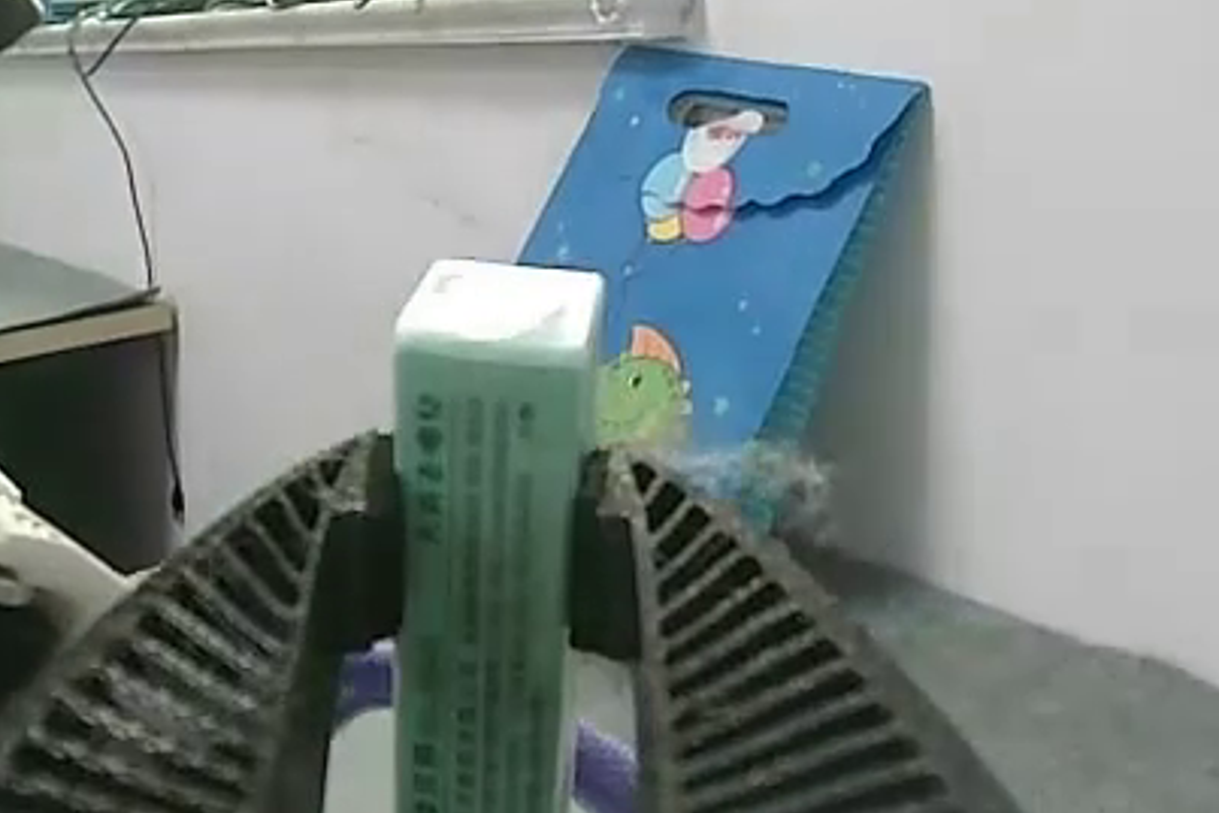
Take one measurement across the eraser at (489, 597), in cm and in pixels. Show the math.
Real size ~ 1.5 cm
Edges: (402, 592), (565, 603)
Apparent size = sqrt((565 - 402)**2 + (603 - 592)**2) = 163 px
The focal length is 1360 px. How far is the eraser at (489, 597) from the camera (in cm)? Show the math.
Depth = focal length * real size / apparent size = 1360 * 1.5 / 163 = 12.5 cm
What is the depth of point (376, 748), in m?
0.48
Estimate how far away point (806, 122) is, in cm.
60.0
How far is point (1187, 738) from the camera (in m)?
0.47
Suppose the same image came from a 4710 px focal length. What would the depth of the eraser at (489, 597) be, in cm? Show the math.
Depth = focal length * real size / apparent size = 4710 * 1.5 / 163 = 43.3 cm
